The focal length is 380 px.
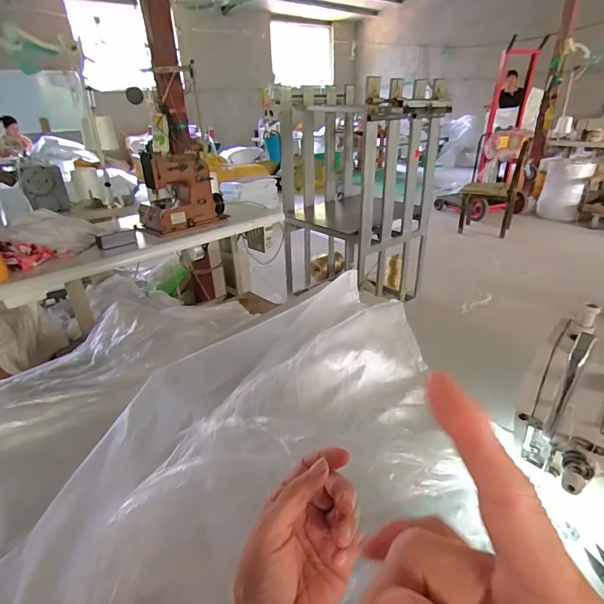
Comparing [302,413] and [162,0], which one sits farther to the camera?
[162,0]

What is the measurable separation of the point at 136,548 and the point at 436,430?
406mm

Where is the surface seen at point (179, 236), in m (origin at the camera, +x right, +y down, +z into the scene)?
(-0.485, -0.260, 1.512)

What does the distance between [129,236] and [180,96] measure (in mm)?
830

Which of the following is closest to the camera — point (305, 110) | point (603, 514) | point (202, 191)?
point (603, 514)

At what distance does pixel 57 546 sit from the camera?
563 mm

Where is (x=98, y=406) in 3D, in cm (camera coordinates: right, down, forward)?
(-51.0, 26.3, 95.6)

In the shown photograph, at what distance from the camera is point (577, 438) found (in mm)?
342

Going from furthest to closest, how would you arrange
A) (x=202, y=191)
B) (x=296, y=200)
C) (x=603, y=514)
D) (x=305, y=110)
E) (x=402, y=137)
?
(x=296, y=200), (x=305, y=110), (x=402, y=137), (x=202, y=191), (x=603, y=514)

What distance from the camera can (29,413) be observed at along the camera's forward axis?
0.917m

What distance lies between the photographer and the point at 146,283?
238.5 cm

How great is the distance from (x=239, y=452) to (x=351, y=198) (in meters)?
2.222

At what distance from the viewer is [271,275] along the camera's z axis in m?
2.290

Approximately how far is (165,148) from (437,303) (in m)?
1.643

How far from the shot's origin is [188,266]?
2033 mm

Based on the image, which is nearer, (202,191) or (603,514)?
(603,514)

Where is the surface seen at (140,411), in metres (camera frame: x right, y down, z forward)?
(-0.262, 0.178, 0.621)

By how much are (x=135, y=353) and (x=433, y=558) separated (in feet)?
3.812

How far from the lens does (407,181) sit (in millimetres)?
1850

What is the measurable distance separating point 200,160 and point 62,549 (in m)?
1.327

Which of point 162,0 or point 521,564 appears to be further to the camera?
point 162,0

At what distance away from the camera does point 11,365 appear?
1.668m

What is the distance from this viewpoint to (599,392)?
0.314 meters
